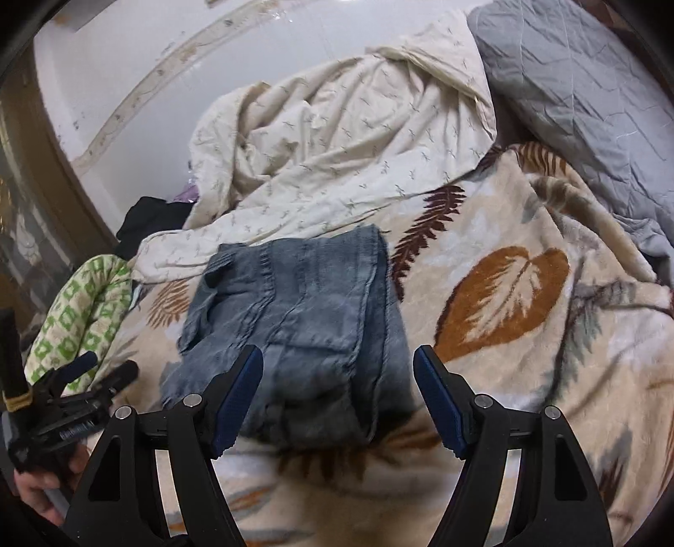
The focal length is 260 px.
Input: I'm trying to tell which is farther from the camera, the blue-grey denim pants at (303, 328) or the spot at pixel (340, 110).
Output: spot at pixel (340, 110)
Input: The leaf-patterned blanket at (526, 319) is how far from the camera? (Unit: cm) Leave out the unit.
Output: 17.7
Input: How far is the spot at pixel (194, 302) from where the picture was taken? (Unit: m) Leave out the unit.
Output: 0.235
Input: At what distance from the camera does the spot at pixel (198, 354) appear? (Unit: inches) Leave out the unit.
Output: 7.2
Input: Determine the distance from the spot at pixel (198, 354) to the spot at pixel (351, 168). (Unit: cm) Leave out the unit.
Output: 36.2
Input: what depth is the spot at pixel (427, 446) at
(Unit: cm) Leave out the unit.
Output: 13.1
